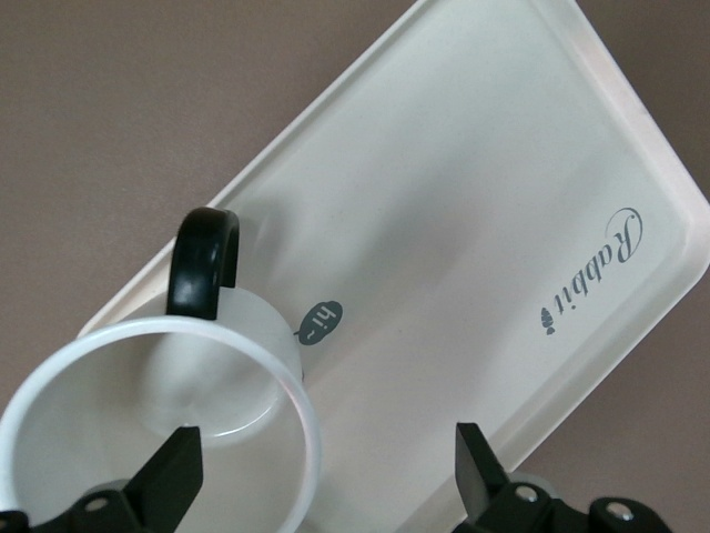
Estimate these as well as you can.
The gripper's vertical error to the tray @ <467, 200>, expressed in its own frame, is 94 millimetres up.
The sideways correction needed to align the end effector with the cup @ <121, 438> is 93 millimetres to the left.
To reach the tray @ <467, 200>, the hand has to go right.
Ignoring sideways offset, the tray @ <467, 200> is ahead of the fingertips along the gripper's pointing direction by 77 millimetres.
